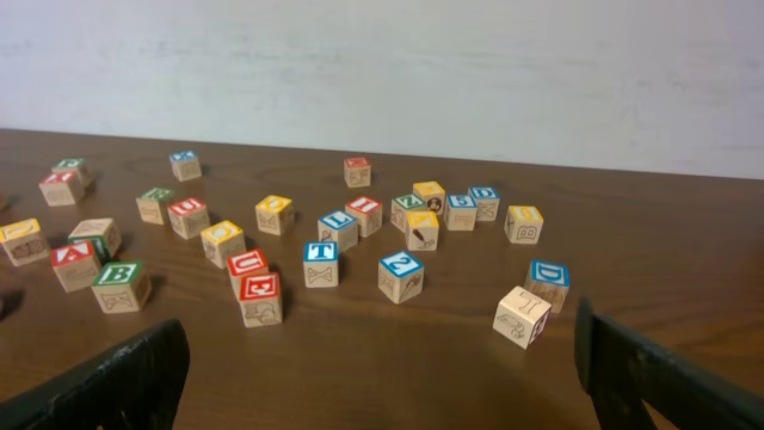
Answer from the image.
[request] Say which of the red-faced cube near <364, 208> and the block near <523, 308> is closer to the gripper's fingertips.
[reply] block
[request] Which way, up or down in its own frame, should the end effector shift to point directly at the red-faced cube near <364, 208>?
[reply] down
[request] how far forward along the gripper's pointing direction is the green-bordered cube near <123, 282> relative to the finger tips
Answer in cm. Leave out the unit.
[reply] 18
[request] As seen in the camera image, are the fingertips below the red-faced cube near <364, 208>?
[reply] yes
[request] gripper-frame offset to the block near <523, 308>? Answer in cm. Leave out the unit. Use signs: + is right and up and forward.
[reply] [11, -12, 17]
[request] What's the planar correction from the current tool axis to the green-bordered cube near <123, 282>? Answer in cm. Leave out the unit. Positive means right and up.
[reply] [-21, -11]
